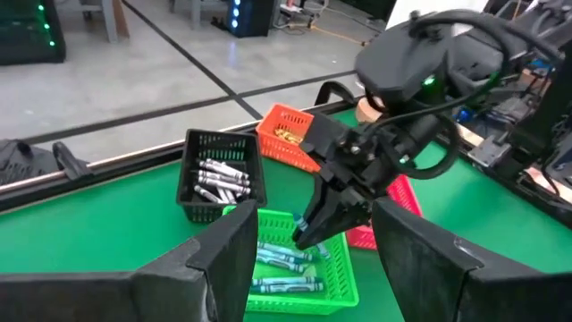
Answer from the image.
1. Exercise: find the lateral displacement from the fingertips to the green basket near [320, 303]. Measure in m. Just the number. Use signs: + is left.
-0.02
2. The teal crayon near [274, 249] is to the right of the end effector, true? Answer yes or no.
no
3. How far does the TCP still need to travel forward to reach the level of the blue crayon near [300, 223] (m)? Just the number.
0.18
4. Up or down from the gripper's aim in the wrist cam: how far to the green basket (m)? Just the number. Use signs: + is down.
0.19
